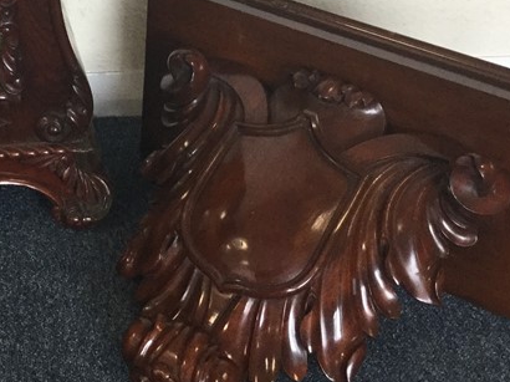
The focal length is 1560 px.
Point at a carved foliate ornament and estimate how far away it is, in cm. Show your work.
Position in the image: (285, 233)
Endpoints: (125, 345), (423, 139)
Span in pixels = sqrt((423 - 125)^2 + (345 - 139)^2) = 362 px
True span ≈ 36.3 cm
Distance = focal length * true span / span in pixels = 1560 * 36.3 / 362 = 156.4 cm
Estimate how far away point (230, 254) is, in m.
1.566
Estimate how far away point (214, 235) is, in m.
1.587
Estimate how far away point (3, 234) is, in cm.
173.7
